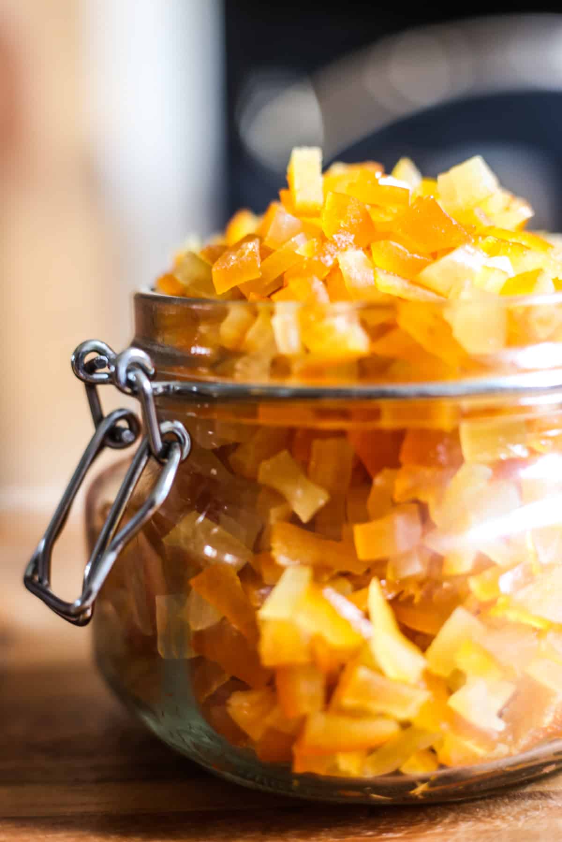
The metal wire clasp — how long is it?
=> In real life, the metal wire clasp is about 0.050 m long.
